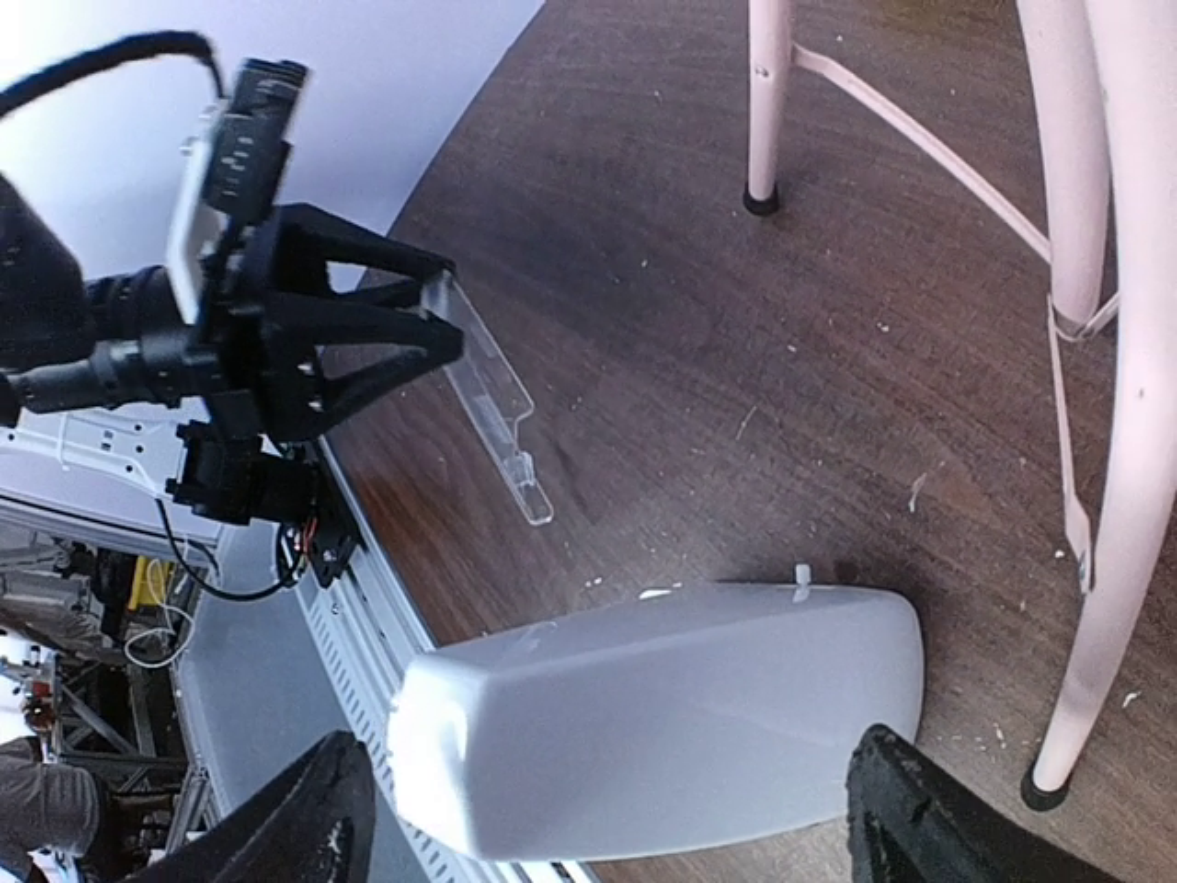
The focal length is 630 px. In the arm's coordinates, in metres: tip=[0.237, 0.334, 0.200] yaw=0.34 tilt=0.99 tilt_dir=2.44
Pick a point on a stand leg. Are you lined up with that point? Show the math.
Stand leg: at (769, 45)
Where the gripper would land if lowered vertically: (779, 729)
Error right in the image ≈ 0.044 m
Error up in the image ≈ 0.187 m
Image right, in the arm's axes = (cos(yaw), sin(yaw)) = (cos(0.34), sin(0.34)) = (0.943, 0.333)
Image up, in the arm's axes = (-sin(yaw), cos(yaw)) = (-0.333, 0.943)
Move = error right × image right + error up × image up = 0.044 × (0.943, 0.333) + 0.187 × (-0.333, 0.943) = (-0.021, 0.191) m
New position = tip + move = (0.237, 0.334) + (-0.021, 0.191) = (0.216, 0.525) m
Distance to move = √((-0.021)² + 0.191²) = 0.192 m
Lined up (within 0.02 m)? 0.192 ≥ 0.02, so no
